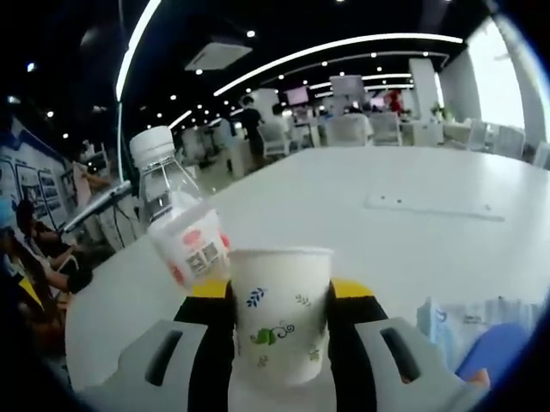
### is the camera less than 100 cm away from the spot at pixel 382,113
No.

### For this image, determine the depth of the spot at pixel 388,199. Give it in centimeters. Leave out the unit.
29.5

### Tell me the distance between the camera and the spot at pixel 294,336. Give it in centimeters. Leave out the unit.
7.5

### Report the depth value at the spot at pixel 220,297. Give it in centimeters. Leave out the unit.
7.8

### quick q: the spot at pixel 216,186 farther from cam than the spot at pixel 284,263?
Yes.

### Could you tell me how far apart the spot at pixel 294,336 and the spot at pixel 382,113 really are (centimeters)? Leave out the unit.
291.1

